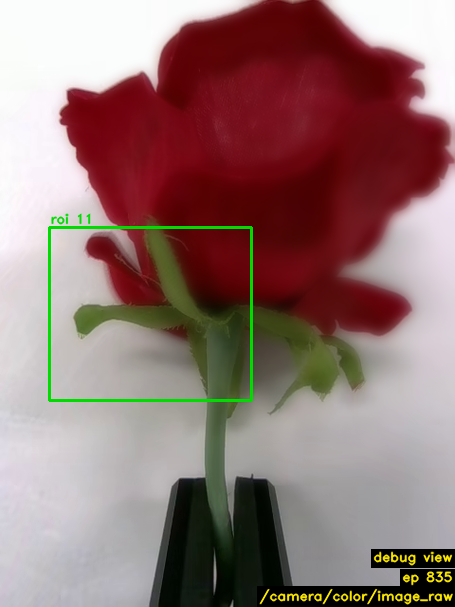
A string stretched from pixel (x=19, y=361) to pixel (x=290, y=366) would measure 9 cm.
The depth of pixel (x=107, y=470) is 12 cm.
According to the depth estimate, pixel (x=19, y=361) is 12 cm from the camera.
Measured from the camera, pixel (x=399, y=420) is 13 cm away.
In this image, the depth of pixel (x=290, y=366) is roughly 13 cm.
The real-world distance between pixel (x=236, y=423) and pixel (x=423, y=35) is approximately 18 cm.
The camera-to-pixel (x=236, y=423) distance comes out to 13 cm.
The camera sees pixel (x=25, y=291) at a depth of 13 cm.
